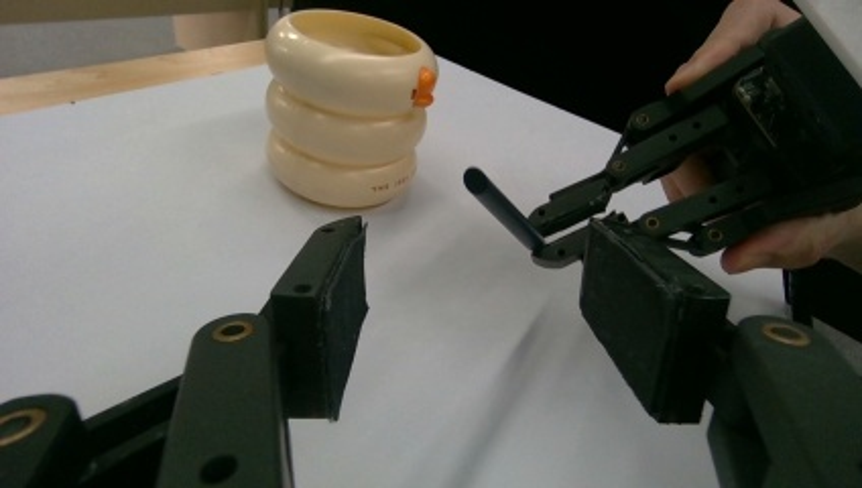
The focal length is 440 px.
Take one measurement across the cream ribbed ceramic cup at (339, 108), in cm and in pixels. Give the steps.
Actual size: about 9.3 cm
Endpoints: (267, 108), (423, 108)
Size in pixels = 423 - 267 = 156 px
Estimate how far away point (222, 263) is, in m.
0.235
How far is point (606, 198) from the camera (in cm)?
18.6
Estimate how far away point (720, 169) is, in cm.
20.2
